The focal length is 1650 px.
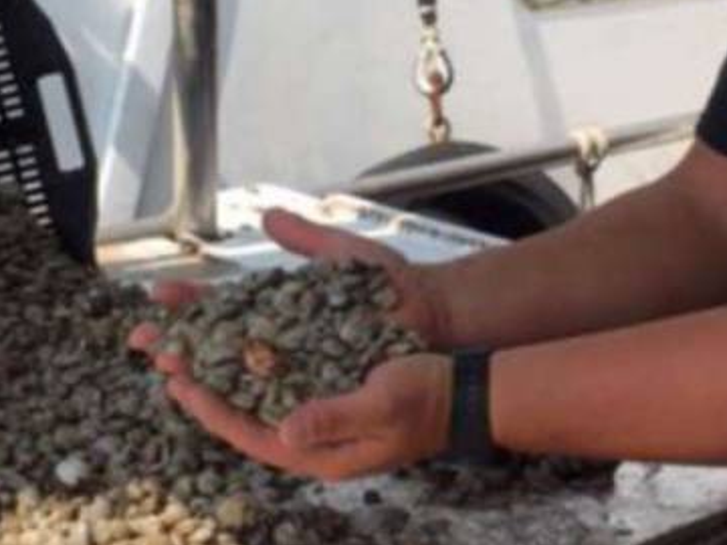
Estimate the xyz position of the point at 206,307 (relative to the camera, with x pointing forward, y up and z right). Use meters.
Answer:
(1.73, -0.04, -0.16)

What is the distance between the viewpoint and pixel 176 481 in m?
1.65

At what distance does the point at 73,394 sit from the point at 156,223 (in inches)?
33.7

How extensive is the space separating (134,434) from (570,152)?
1.81m

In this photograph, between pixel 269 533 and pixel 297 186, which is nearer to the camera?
pixel 269 533

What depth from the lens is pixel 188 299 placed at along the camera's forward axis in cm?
180

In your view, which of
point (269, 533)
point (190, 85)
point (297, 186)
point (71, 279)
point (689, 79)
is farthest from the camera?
point (689, 79)

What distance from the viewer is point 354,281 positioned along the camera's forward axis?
172 centimetres

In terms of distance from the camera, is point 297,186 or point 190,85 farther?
point 297,186

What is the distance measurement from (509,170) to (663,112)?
3.39 ft

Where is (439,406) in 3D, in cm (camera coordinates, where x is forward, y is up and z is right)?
(138, -11, 6)

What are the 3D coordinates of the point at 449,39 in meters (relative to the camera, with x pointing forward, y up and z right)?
(3.62, 0.51, 0.19)

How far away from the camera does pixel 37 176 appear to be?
236cm

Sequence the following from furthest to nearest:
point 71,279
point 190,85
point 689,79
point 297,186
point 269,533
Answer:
1. point 689,79
2. point 297,186
3. point 190,85
4. point 71,279
5. point 269,533

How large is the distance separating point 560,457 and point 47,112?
1.16 metres

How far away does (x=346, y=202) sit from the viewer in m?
2.77

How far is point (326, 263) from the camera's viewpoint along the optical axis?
1775mm

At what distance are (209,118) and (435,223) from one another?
16.2 inches

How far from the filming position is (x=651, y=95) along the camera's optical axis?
4.07 meters

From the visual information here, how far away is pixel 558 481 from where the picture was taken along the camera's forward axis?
174 cm

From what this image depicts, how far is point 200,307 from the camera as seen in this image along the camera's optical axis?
5.71 ft

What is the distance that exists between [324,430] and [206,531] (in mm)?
264

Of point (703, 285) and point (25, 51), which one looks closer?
point (703, 285)
